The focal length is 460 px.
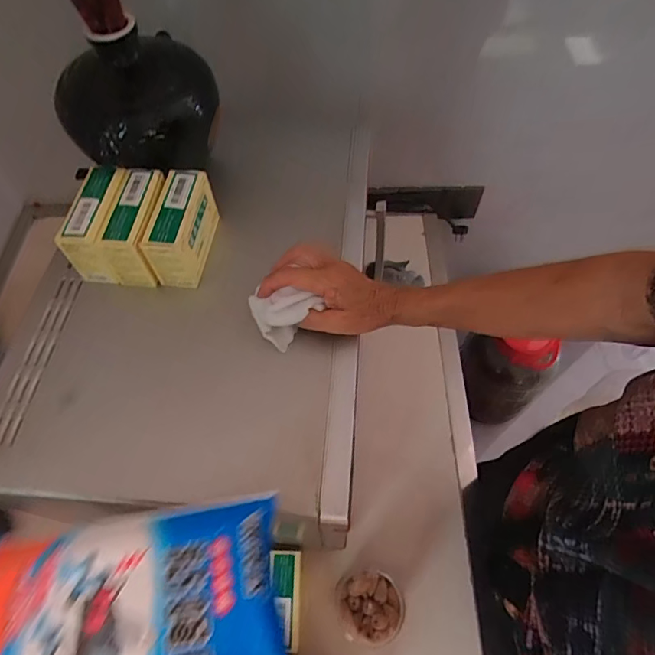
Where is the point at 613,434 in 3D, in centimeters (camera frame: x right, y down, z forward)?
(18.5, 6.9, 29.9)

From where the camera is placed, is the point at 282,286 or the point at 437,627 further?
the point at 437,627

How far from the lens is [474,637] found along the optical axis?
576mm

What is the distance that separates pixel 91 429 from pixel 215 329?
0.148 metres

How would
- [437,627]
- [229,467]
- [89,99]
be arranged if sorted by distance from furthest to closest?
[437,627]
[89,99]
[229,467]

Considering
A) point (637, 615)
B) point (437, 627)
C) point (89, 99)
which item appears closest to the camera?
point (637, 615)

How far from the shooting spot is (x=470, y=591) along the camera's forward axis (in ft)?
1.950

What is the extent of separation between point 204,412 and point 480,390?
80.5 centimetres

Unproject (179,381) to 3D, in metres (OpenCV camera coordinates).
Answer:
(-0.148, 0.054, 0.461)

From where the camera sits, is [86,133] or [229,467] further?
[86,133]

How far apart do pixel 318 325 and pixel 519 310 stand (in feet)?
0.594

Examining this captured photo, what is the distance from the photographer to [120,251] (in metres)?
0.448

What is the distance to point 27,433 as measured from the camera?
1.371 ft

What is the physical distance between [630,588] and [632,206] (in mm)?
1004

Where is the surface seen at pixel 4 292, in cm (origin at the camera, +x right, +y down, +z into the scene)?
(-62.2, -6.7, 88.9)

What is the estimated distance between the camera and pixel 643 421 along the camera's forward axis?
27.8cm

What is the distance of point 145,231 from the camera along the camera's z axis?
448 millimetres

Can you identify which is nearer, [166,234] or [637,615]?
[637,615]

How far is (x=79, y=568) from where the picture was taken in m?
0.317

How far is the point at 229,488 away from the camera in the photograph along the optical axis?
406 millimetres

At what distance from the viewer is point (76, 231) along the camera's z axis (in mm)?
445

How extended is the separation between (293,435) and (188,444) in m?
0.098

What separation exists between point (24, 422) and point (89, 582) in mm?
182
